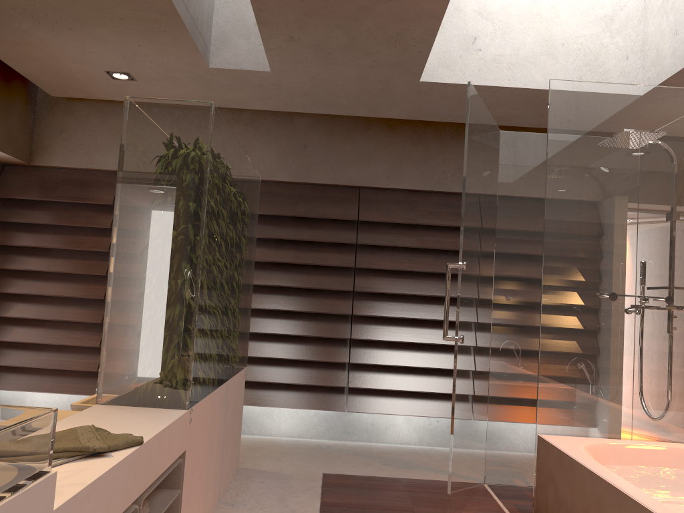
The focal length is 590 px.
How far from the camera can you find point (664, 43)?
11.8ft

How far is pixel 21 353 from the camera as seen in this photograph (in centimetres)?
469

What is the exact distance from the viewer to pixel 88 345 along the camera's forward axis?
4.65m

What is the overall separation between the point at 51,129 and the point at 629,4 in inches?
174

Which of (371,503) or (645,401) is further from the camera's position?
(371,503)

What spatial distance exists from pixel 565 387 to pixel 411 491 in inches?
44.7

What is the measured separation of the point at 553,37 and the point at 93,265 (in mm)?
3783

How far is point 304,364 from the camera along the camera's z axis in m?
4.73

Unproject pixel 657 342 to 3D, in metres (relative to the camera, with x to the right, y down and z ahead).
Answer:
(1.49, 0.41, 2.80)

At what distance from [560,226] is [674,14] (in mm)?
1717

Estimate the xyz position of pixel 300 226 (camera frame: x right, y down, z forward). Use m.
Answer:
(-0.33, -0.24, 4.79)

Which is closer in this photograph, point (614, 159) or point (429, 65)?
point (614, 159)

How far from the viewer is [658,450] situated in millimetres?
2659

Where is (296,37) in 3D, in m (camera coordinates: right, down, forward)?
(-0.25, -1.22, 3.30)

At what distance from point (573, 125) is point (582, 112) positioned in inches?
3.2

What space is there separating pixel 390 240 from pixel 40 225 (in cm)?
284

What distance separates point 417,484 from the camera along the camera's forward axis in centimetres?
351

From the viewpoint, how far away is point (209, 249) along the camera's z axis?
2.43 m

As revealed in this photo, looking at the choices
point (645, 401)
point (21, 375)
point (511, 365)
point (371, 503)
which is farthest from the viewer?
point (21, 375)

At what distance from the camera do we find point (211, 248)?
2462 millimetres

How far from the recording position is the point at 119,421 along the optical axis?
2.00 m

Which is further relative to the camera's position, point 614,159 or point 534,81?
point 534,81

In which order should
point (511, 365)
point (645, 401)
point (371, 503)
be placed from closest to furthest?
point (645, 401) → point (371, 503) → point (511, 365)
